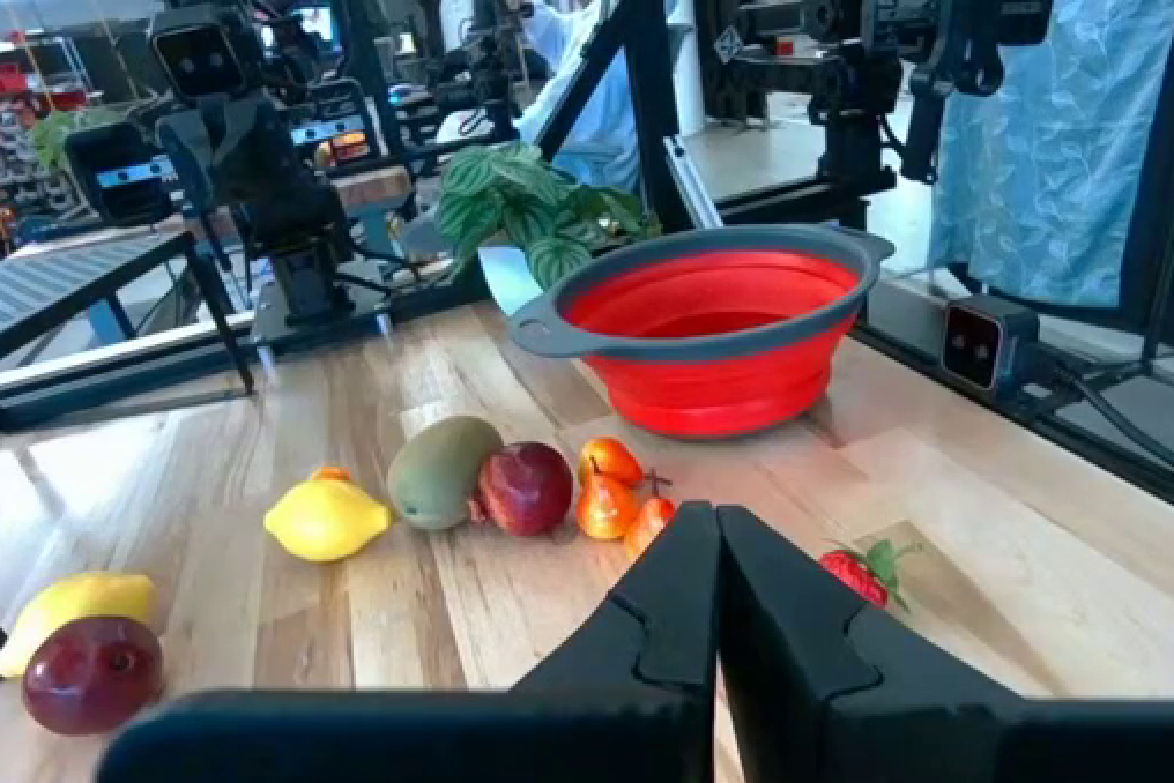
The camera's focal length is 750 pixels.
The span of the green-brown oval fruit along its longest direction is 6.5 cm.
The physical width of the yellow lemon @ <324, 520> comes out to 4.6 cm.
The span of the green-brown oval fruit from edge to edge is 4.3 cm.
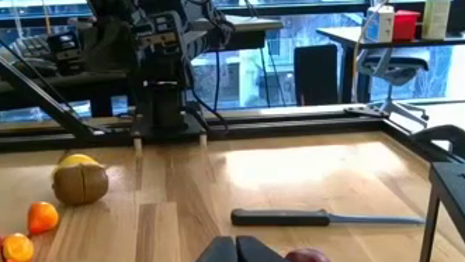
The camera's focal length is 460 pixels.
The physical width of the green-brown fruit @ <80, 179> comes out to 6.3 cm.
